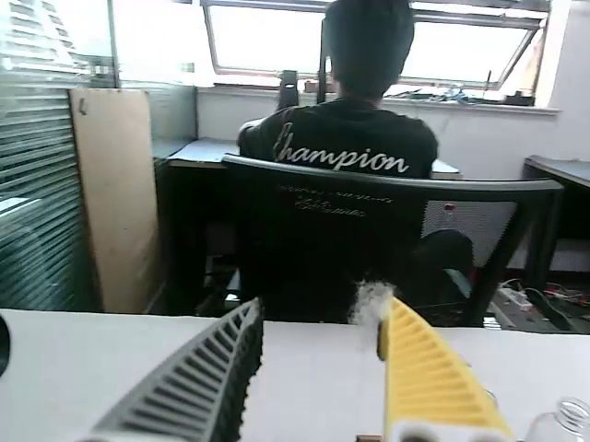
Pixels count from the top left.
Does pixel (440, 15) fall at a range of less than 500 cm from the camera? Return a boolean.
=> True
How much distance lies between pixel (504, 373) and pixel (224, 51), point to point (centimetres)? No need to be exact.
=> Approx. 200 cm.
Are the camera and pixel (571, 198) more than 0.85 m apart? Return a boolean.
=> True
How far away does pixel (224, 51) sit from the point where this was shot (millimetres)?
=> Approx. 2093 mm.
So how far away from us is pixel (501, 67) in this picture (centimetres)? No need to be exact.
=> Approx. 207 cm.
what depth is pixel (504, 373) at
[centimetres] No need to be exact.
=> Approx. 43 cm.
